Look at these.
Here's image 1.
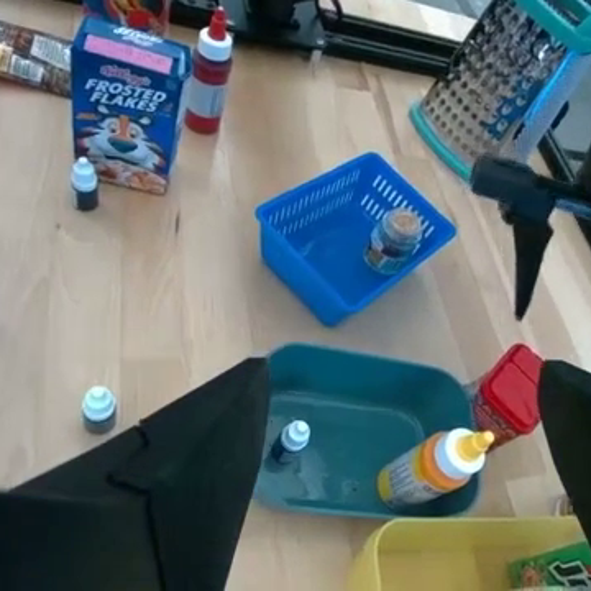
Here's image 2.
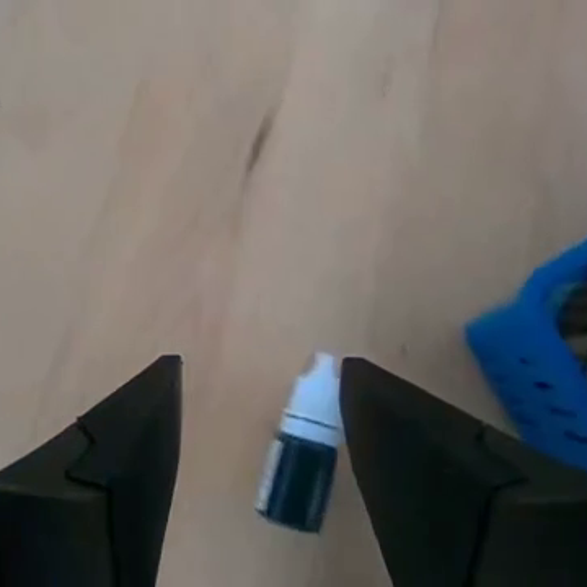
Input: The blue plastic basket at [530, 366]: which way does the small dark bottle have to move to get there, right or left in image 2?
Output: right
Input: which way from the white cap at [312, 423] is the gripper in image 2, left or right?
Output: left
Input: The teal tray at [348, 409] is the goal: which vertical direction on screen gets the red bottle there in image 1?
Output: down
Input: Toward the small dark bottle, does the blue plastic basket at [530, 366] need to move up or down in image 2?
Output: down
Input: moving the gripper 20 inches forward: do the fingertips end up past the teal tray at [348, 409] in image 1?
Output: yes
